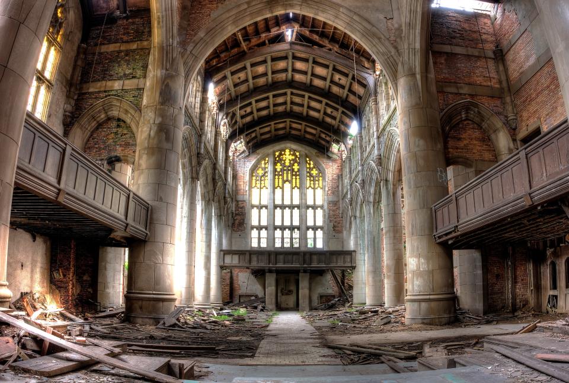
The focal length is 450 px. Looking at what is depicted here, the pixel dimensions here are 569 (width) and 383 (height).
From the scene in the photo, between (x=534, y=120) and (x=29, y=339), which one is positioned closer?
(x=29, y=339)

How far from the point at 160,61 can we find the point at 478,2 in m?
12.1

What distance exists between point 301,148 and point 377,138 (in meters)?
13.7

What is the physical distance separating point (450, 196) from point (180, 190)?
1311cm

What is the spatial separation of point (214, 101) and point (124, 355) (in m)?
20.6

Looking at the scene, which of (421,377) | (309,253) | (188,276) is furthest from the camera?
(309,253)

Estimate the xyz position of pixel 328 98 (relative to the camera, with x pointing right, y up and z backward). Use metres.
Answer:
(2.66, 5.57, -27.28)

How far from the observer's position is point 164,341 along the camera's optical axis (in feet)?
30.9

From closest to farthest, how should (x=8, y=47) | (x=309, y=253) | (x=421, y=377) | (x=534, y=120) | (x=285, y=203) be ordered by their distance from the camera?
(x=421, y=377), (x=8, y=47), (x=534, y=120), (x=309, y=253), (x=285, y=203)

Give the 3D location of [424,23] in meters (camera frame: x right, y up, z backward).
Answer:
(4.67, 5.61, -15.14)

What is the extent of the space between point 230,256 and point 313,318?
10373mm

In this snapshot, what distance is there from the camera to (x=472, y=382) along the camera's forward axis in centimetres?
475

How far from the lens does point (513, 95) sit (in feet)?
52.6

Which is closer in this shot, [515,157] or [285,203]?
[515,157]

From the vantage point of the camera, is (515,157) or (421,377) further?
(515,157)

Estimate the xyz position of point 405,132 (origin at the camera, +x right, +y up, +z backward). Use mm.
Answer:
(3949, 1931, -14750)

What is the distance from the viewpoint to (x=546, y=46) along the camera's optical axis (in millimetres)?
14125

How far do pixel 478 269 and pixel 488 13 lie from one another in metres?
9.85

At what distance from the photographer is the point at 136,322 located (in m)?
12.6

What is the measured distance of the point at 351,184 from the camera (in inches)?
1160

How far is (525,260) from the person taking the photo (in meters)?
14.8

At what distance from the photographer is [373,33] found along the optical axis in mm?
16125

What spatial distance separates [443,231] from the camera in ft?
41.6
